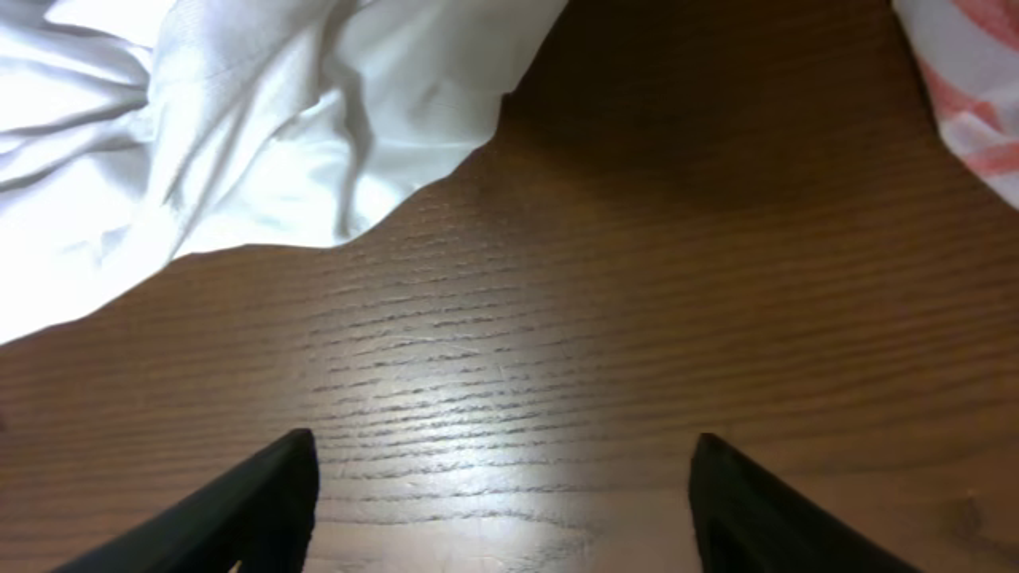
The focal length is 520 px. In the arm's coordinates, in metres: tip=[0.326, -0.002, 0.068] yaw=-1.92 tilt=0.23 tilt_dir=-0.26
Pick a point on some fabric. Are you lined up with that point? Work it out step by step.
Fabric: at (220, 124)
Spot straight below the gripper: (510, 342)
Error right in the picture ≈ -0.074 m
Error up in the picture ≈ 0.066 m
Picture right, in the arm's axes = (cos(yaw), sin(yaw)) = (cos(-1.92), sin(-1.92)) = (-0.342, -0.940)
Picture up, in the arm's axes = (-sin(yaw), cos(yaw)) = (0.940, -0.342)
Move = error right × picture right + error up × picture up = -0.074 × (-0.342, -0.940) + 0.066 × (0.940, -0.342) = (0.087, 0.047) m
Target = tip + move = (0.326, -0.002) + (0.087, 0.047) = (0.413, 0.045) m
Length of the move = √(0.087² + 0.047²) = 0.099 m
Lined up (within 0.02 m)? 0.099 ≥ 0.02, so no
